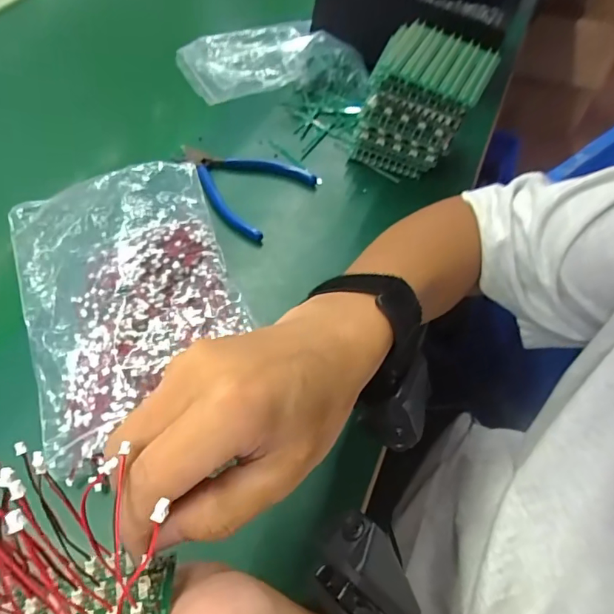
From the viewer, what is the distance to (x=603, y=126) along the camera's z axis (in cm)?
192.9

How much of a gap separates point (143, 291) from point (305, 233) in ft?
0.553

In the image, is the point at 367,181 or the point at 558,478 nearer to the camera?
the point at 558,478

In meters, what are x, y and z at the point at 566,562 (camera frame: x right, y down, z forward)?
(0.172, 0.170, 0.319)

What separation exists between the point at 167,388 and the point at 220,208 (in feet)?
1.017

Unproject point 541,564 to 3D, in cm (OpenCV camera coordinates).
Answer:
(16.3, 17.8, 33.3)

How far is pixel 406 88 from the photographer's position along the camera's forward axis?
0.438m

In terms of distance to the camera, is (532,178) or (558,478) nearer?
(558,478)

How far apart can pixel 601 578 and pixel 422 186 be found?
384mm

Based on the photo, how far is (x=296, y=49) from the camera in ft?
1.855

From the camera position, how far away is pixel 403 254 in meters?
0.349

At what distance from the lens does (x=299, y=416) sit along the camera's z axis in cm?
18.6

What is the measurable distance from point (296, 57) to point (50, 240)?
336 millimetres

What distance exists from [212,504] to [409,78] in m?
0.399

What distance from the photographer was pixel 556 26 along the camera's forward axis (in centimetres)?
171.9

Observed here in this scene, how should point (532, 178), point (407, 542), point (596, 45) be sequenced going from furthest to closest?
point (596, 45) → point (407, 542) → point (532, 178)

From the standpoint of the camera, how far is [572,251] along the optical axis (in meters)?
0.300

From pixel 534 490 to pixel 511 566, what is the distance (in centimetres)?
5.6

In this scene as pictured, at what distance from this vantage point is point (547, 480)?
0.327 metres

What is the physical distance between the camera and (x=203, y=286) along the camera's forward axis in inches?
15.56

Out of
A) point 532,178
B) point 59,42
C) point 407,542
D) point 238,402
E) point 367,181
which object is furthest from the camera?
point 59,42

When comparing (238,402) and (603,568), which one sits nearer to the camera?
(238,402)

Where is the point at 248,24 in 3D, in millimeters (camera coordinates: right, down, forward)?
(-160, -781, 1325)
